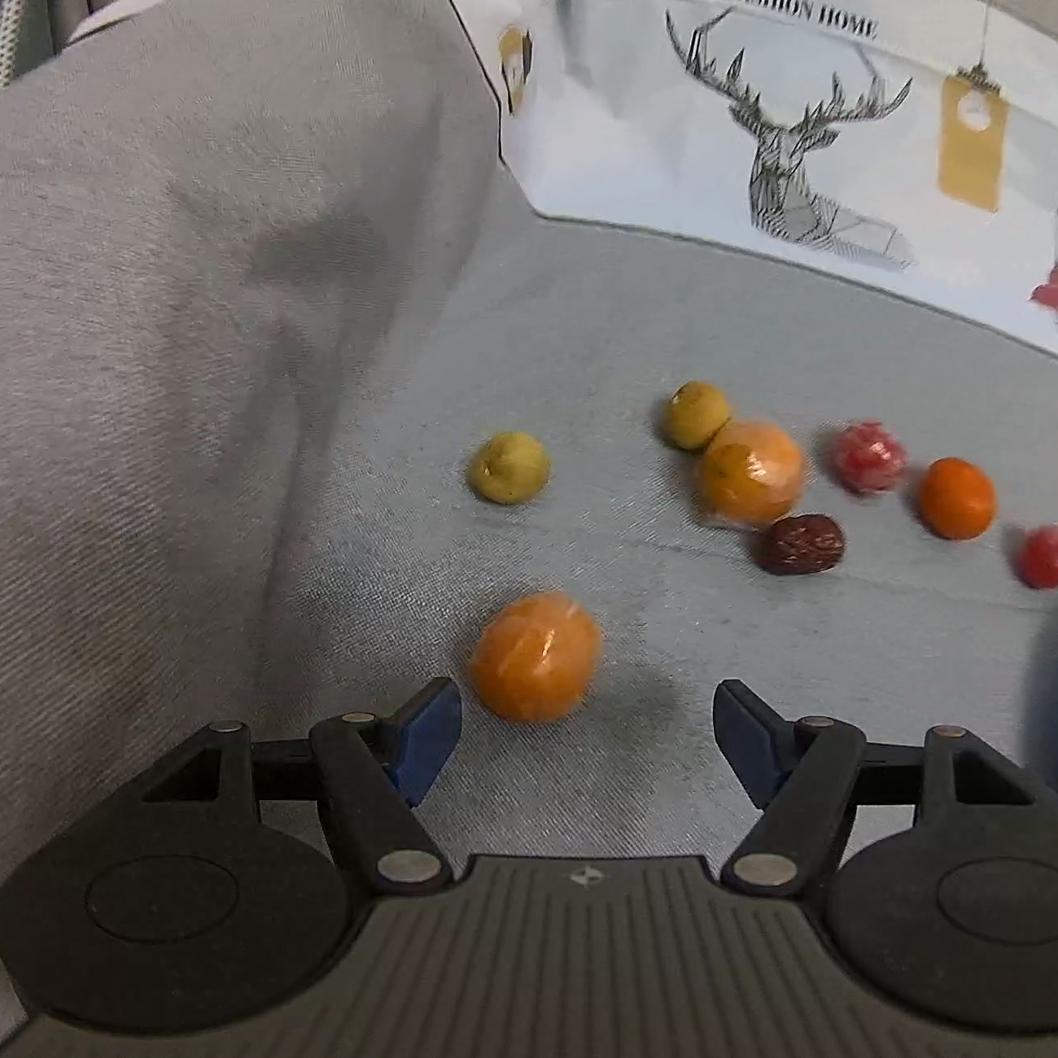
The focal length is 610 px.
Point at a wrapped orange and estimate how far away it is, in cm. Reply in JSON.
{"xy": [534, 657], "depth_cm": 16.8}
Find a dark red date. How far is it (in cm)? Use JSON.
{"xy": [798, 544], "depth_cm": 21.1}
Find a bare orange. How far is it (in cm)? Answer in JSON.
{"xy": [955, 497], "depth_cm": 22.8}
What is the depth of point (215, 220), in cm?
10.6
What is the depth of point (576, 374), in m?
0.26
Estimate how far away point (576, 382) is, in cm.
25.7
